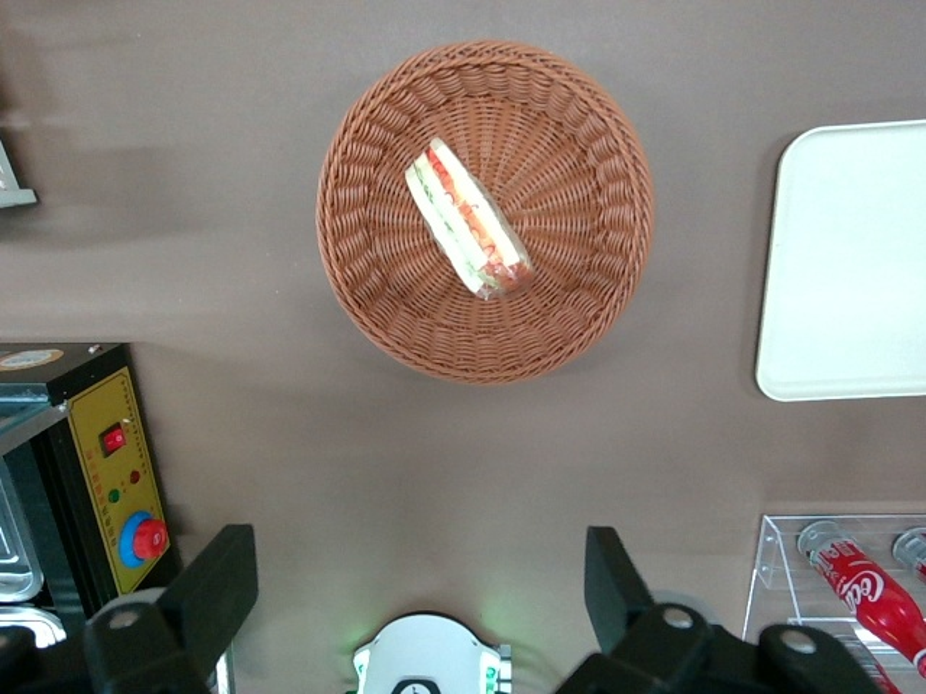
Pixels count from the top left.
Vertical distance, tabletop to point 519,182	18 mm
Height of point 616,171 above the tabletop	40 mm
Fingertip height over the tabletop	419 mm
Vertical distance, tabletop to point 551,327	26 mm
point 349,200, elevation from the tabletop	33 mm
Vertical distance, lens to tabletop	555 mm
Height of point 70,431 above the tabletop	108 mm
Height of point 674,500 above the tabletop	0 mm
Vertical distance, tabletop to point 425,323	16 mm
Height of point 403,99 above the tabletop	43 mm
